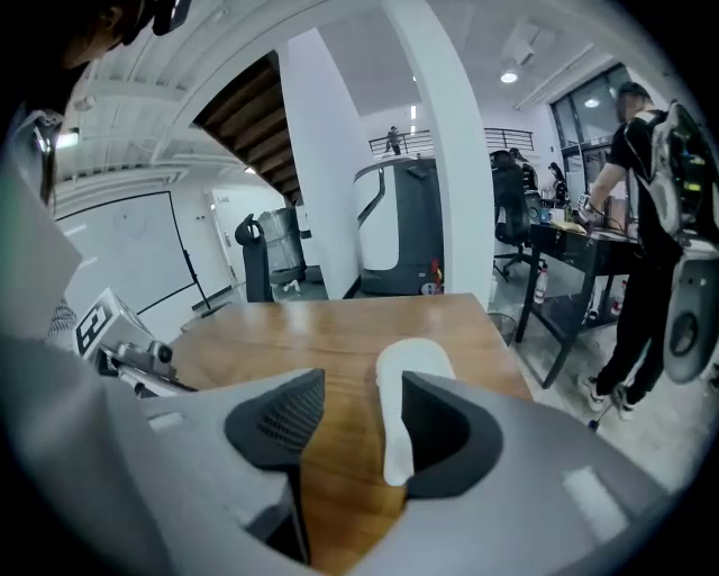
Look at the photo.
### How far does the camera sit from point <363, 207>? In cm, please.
Approximately 128.1 cm.

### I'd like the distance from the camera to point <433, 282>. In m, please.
1.259 m.

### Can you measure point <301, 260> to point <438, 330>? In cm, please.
approx 233.7 cm

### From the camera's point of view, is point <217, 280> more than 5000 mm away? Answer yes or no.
no

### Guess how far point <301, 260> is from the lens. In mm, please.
The camera is 2362 mm from point <301, 260>.

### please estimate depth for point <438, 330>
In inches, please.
About 13.0 in.

